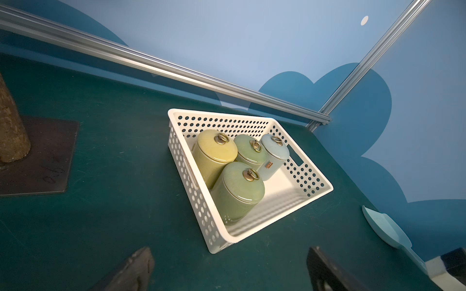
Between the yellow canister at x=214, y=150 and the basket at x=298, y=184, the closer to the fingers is the yellow canister.
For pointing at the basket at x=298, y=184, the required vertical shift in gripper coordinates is down.
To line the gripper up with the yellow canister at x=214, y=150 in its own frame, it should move 2.6 cm left and 2.7 cm down.
